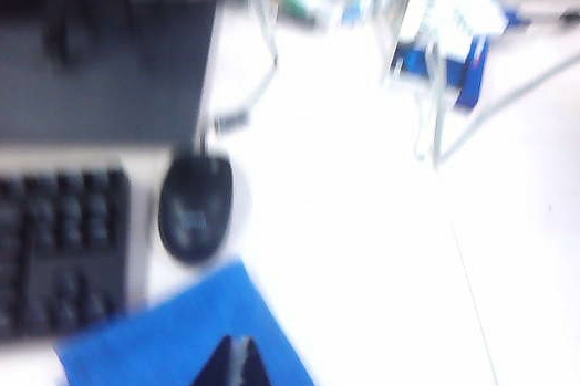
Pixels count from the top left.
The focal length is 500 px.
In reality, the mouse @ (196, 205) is 6 centimeters wide.
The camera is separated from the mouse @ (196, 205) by 41 centimeters.
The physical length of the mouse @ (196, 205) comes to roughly 10 centimeters.
